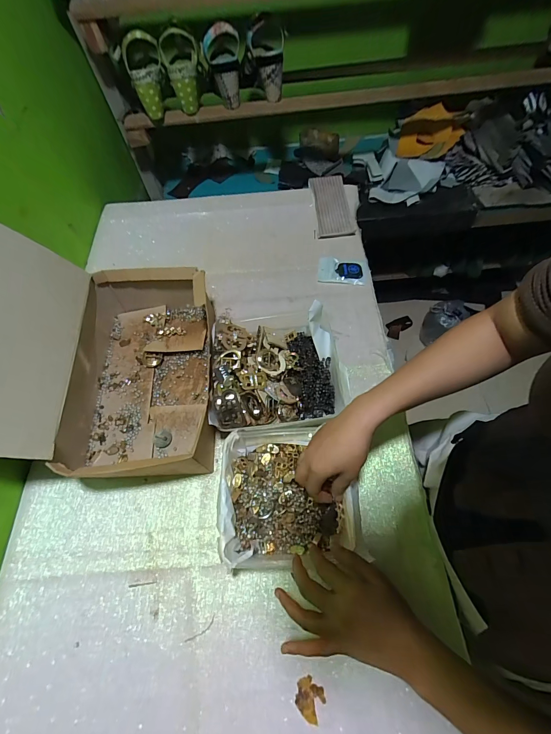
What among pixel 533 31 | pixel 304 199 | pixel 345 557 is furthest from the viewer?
pixel 533 31

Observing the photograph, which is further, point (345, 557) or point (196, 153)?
point (196, 153)

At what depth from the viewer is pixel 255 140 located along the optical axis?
1.018 metres

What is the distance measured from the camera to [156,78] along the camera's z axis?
2.275 feet

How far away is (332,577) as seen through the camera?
1.093 ft

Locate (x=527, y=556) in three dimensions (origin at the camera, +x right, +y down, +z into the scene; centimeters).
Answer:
(18.0, 13.5, 23.1)

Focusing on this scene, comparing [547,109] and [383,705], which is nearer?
[383,705]

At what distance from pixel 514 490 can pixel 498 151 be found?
37.80 inches

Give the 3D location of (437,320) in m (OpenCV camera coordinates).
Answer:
(0.623, -0.178, 1.245)

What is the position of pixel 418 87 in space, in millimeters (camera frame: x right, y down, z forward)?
(332, -649, 750)

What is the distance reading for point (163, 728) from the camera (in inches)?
14.26

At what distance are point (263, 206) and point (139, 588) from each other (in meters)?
0.750

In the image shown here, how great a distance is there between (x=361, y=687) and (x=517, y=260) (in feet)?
4.572

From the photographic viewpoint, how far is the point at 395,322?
4.588 feet

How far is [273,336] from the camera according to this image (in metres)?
0.557

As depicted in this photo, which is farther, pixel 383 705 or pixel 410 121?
pixel 410 121

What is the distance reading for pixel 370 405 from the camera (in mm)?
368

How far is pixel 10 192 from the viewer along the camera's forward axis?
1.762ft

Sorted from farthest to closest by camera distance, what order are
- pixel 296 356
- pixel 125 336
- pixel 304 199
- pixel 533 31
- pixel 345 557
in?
pixel 533 31
pixel 304 199
pixel 125 336
pixel 296 356
pixel 345 557

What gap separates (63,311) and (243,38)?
70.0 cm

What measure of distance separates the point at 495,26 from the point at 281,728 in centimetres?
139.6

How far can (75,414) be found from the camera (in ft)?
1.604

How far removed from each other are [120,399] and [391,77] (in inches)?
40.26
